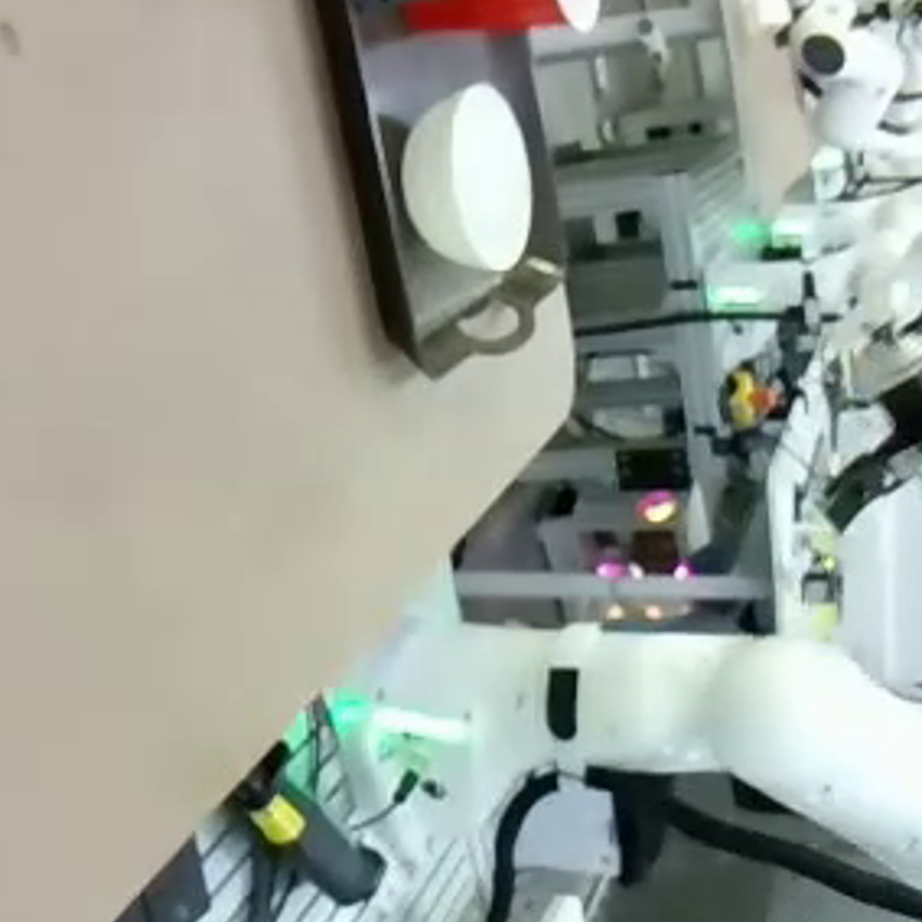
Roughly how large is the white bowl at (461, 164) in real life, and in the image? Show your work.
Actual size ≈ 10.7 cm
Edge pixels: (465, 89), (465, 265)
Size in the image = 265 - 89 = 176 px
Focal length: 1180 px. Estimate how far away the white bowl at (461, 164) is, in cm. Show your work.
Distance from the camera = focal length · actual size / size in the image = 1180 · 10.7 / 176 = 71.7 cm
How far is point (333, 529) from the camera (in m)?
0.653
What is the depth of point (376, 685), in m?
0.954
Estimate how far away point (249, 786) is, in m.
0.770
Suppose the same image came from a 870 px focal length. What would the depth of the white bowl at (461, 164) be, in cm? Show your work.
Distance from the camera = focal length · actual size / size in the image = 870 · 10.7 / 176 = 52.9 cm
